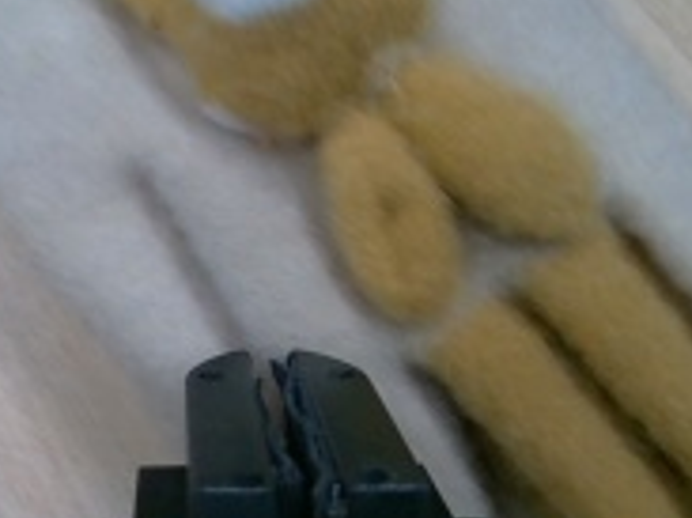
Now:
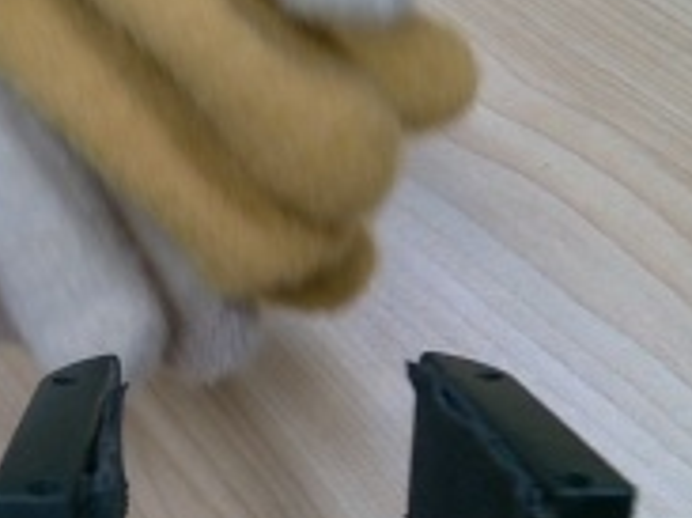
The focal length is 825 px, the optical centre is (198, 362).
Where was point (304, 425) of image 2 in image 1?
hidden
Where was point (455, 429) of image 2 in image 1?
on the gripper
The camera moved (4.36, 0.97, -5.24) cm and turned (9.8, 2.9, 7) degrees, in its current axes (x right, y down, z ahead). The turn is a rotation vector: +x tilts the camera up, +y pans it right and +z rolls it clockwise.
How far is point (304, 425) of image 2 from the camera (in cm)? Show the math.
In image 1: hidden, so can't triangulate
Estimated depth ≈ 18.3 cm
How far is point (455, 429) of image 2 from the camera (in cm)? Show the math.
In image 1: it moves with the camera, so can't triangulate
Estimated depth ≈ 8.7 cm
